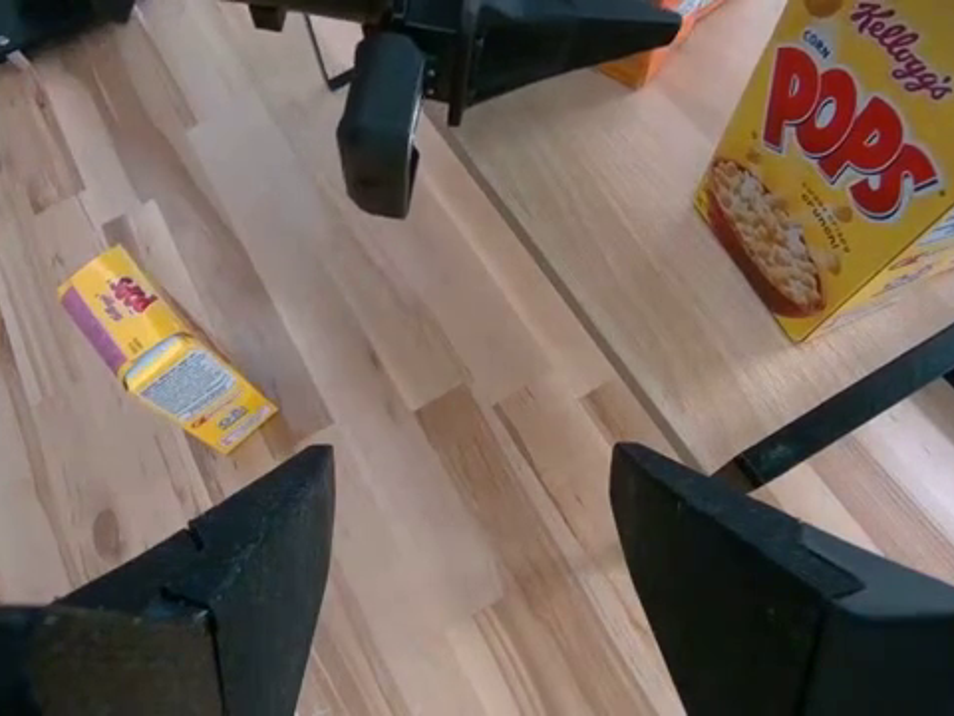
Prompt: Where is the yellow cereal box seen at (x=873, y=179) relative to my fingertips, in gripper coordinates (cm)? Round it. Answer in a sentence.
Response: You'd move 11 centimeters right, 4 centimeters up and 9 centimeters forward.

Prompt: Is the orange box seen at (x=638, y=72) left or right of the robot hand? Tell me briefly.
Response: Confirmed: right.

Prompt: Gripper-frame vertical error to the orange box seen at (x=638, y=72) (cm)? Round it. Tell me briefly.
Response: About 7 centimeters up.

